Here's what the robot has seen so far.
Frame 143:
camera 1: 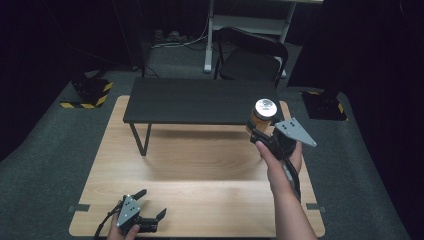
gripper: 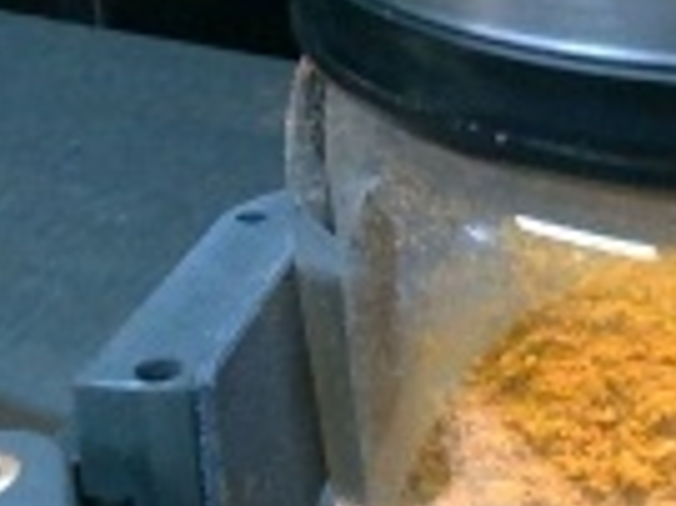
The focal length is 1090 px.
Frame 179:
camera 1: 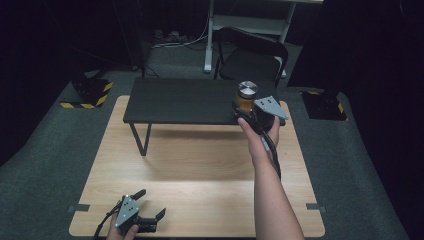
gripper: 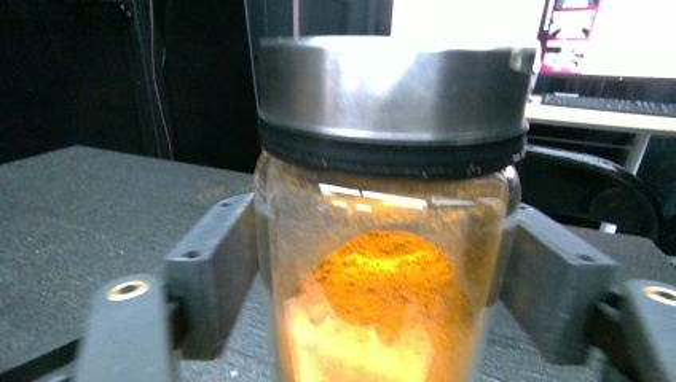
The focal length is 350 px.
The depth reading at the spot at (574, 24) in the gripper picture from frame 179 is 1298 mm.
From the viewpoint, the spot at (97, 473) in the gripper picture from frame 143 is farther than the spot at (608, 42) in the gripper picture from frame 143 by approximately 20 mm.
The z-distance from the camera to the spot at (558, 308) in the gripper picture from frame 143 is 66 mm.
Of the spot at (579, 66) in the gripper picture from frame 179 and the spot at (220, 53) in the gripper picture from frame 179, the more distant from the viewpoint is the spot at (579, 66) in the gripper picture from frame 179.
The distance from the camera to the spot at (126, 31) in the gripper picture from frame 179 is 1051 mm.
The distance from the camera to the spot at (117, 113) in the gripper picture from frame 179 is 1071 mm.
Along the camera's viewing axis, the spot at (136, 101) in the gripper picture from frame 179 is 1118 mm out.
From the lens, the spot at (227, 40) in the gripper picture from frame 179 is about 1092 mm away.
